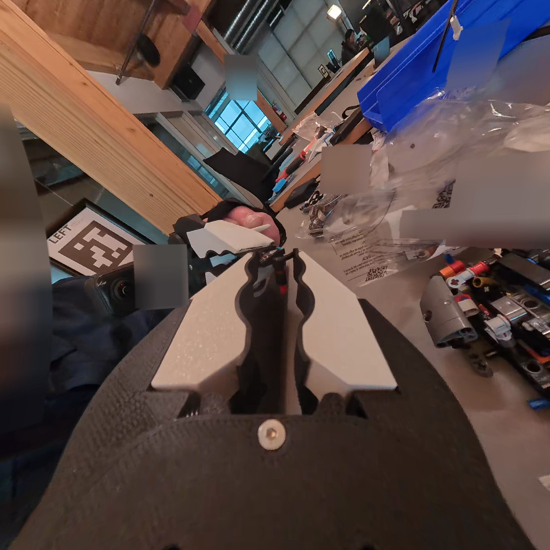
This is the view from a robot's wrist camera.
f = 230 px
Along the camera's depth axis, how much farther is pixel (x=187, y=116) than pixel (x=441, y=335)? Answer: That's about 4479 millimetres.
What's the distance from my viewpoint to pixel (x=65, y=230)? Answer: Around 745 millimetres.
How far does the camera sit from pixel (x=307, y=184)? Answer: Maybe 673 millimetres.
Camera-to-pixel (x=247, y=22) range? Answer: Estimated at 4705 millimetres.
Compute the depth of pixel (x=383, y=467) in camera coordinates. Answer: About 45 millimetres.
